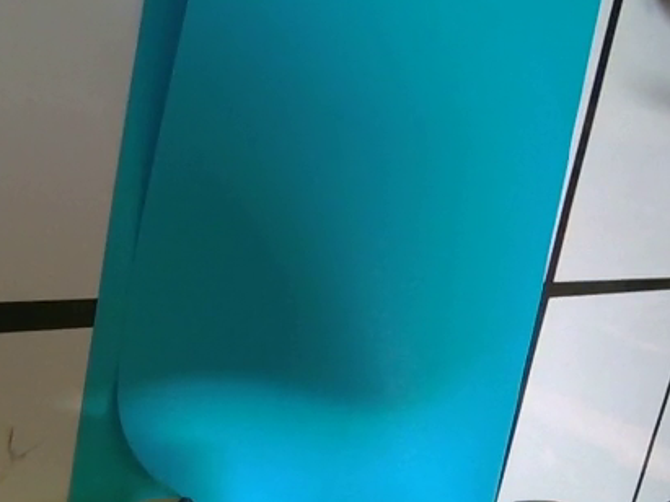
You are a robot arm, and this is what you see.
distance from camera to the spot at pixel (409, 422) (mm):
133
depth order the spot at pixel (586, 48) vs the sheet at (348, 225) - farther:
spot at pixel (586, 48)
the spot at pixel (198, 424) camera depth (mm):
100
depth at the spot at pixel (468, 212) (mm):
129
